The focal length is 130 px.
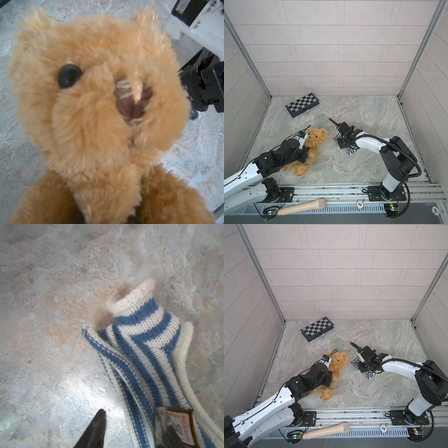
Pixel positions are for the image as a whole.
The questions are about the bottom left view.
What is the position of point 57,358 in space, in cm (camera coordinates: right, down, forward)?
(-5.6, 2.3, 14.1)

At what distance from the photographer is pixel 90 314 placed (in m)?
0.134

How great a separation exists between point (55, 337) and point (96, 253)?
9.0 centimetres

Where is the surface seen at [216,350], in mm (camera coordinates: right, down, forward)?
(98, 13, 106)

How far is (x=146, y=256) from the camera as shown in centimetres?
12.3

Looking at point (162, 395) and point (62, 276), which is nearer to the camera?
point (162, 395)

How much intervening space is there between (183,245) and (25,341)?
0.605 ft

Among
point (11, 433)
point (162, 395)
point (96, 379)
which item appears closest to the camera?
point (162, 395)

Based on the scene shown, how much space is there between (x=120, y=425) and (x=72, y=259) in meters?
0.167

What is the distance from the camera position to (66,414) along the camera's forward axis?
0.137m

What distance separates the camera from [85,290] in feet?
0.445

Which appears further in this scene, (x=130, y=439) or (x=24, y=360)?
(x=24, y=360)

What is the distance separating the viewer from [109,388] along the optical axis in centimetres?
12.8

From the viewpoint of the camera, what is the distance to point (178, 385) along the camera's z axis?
0.107 metres

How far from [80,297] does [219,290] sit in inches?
5.23

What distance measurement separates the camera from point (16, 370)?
152mm

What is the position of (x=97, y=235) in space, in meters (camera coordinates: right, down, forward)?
(-0.013, -0.093, 0.134)

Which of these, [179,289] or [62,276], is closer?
[179,289]

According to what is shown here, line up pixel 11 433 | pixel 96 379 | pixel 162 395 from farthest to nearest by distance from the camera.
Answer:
pixel 11 433 → pixel 96 379 → pixel 162 395

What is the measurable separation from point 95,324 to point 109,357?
1.40 inches

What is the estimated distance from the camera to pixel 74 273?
0.139 meters

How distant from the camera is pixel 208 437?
3.68 inches

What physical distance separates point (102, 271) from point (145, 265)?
0.043m
